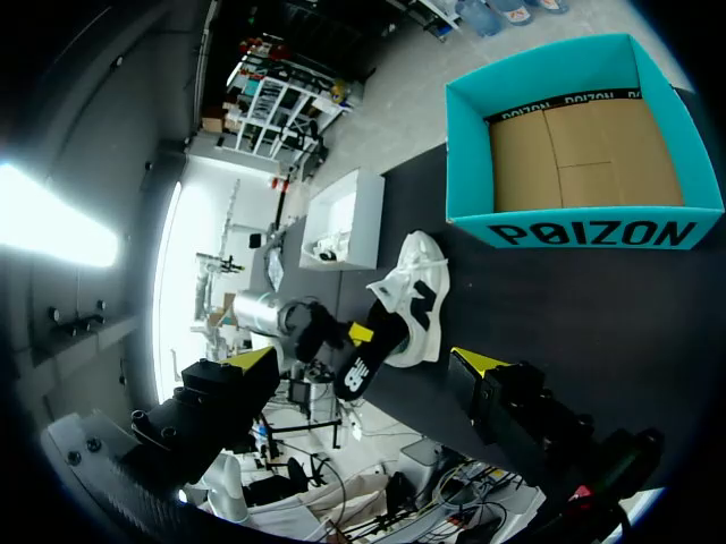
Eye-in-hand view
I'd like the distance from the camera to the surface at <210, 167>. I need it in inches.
About 160 in from the camera.
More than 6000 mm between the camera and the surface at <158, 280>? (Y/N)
N
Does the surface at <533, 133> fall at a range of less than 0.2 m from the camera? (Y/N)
N
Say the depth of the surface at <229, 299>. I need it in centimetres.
That's 400 cm.
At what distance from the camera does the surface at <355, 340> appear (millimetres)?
About 427 mm from the camera.
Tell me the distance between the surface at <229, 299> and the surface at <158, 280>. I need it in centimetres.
161 cm or so.
